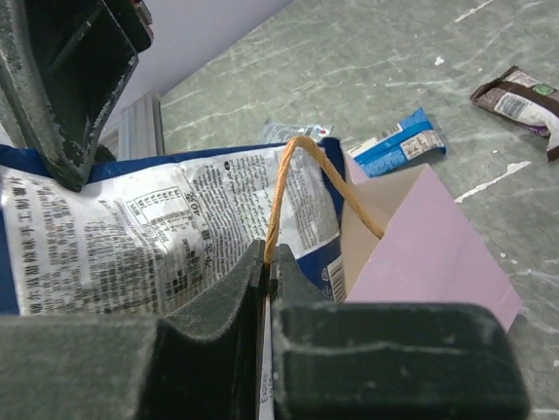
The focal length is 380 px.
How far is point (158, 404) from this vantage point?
0.115 ft

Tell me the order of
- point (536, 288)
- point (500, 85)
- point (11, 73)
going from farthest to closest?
point (500, 85)
point (536, 288)
point (11, 73)

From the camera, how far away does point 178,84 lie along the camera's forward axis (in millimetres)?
802

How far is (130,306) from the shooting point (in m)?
0.120

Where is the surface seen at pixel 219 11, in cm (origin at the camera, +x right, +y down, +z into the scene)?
(-11.2, -37.0, 70.4)

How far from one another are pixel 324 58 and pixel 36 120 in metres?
0.526

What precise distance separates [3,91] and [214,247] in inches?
3.21

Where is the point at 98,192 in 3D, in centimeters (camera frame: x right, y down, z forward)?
(-5.8, -0.6, 12.3)

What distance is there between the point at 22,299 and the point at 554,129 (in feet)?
1.343

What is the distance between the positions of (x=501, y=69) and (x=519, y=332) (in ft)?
0.940

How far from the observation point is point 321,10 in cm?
63.3

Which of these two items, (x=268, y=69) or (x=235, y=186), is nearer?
(x=235, y=186)

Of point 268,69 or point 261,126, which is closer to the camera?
point 261,126

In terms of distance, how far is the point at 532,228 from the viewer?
1.108ft

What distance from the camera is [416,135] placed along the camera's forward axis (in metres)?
0.414

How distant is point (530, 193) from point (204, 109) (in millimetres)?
516

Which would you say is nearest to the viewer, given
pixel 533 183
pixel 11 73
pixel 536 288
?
pixel 11 73

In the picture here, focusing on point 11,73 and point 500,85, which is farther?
point 500,85

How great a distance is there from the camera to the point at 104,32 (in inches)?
6.01

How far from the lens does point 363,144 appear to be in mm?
450

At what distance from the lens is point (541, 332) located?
0.992 ft

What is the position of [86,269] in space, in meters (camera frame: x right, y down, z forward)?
(-0.055, 0.017, 0.111)
